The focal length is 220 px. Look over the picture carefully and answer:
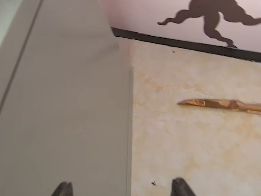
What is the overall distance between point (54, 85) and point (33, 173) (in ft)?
0.26

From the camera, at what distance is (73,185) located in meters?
0.25

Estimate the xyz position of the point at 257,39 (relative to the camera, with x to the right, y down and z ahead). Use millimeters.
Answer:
(275, -122, 481)

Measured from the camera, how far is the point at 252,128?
421mm

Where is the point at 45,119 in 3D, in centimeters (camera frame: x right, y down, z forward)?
(-7.9, 1.7, 20.5)

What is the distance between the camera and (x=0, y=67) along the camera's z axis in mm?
158

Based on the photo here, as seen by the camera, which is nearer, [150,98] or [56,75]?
[56,75]

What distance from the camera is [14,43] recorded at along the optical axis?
0.17 metres

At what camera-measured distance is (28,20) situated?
19.0 cm

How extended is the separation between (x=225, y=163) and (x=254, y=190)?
2.02 inches

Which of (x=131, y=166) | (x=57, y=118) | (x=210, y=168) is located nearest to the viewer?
(x=57, y=118)

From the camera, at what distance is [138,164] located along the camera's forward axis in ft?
1.49

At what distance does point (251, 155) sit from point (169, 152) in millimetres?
138

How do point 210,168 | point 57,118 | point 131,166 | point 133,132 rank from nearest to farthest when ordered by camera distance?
point 57,118, point 210,168, point 131,166, point 133,132

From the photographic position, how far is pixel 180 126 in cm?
46.1

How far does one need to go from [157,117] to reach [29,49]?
0.34m

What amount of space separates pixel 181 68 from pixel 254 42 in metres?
0.17

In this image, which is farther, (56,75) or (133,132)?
(133,132)

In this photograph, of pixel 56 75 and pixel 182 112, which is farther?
pixel 182 112

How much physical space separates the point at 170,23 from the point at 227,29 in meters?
0.13

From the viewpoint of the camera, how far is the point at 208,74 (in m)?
0.49

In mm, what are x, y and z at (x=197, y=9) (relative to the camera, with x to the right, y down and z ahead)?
(151, -189, 488)

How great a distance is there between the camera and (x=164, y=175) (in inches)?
16.95
